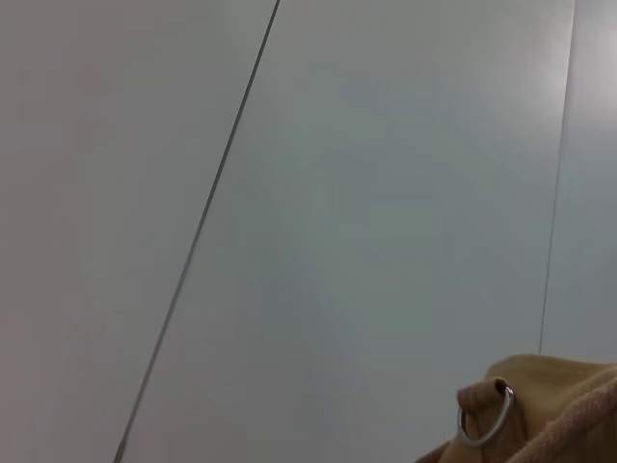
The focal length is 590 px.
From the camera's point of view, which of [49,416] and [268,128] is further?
[268,128]

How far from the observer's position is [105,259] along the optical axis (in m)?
0.460

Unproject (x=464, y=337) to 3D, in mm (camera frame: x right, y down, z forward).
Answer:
(164, 104, 596)

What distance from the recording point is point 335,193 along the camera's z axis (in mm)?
560

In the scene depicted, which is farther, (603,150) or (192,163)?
(603,150)

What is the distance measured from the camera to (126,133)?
48.3cm

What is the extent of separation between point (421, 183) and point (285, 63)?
18.3cm

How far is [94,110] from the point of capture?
47.5cm

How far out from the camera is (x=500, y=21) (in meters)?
0.701

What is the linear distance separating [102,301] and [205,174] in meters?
0.136

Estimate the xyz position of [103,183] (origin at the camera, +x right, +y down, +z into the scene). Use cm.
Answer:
(-15.7, -4.0, 46.8)

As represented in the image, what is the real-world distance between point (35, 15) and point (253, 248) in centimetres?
25.4

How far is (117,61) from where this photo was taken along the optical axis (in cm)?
49.0

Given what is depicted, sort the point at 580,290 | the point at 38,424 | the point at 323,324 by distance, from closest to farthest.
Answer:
1. the point at 38,424
2. the point at 323,324
3. the point at 580,290

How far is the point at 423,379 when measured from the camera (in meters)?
0.566

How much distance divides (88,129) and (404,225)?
306 mm

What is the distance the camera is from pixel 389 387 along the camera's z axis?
1.800 ft

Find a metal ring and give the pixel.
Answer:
[484, 420]
